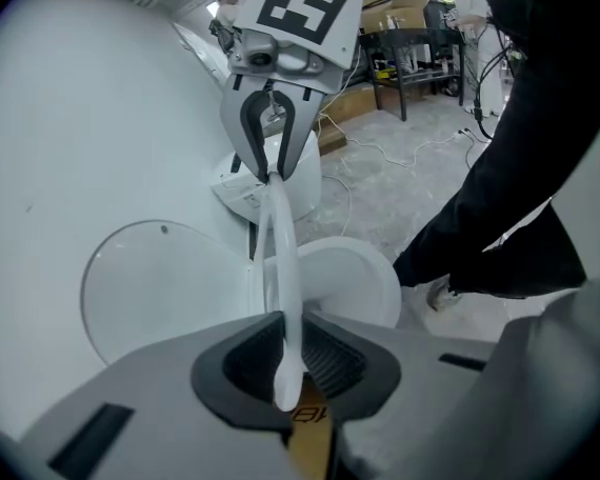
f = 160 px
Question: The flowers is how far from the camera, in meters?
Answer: I can't tell, because I don't see any flowers.

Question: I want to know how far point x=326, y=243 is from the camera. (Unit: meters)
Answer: Close to 0.481 m.

